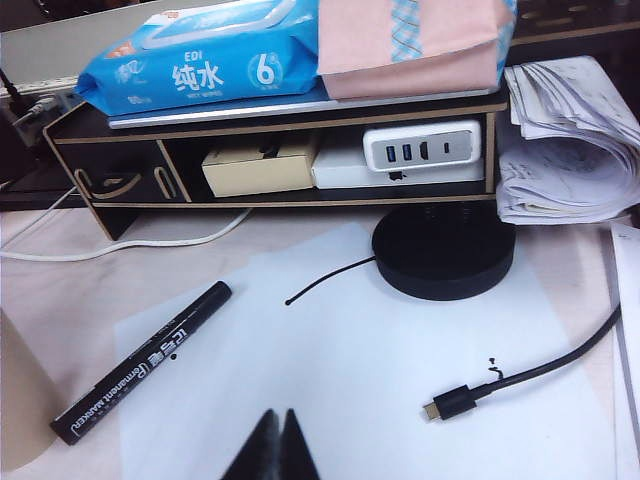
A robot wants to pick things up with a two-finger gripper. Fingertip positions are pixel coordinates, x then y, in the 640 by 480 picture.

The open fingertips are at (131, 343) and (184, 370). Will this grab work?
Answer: Yes

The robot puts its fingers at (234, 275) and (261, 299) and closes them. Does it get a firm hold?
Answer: No

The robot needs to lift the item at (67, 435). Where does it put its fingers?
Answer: [[129, 342], [184, 373]]

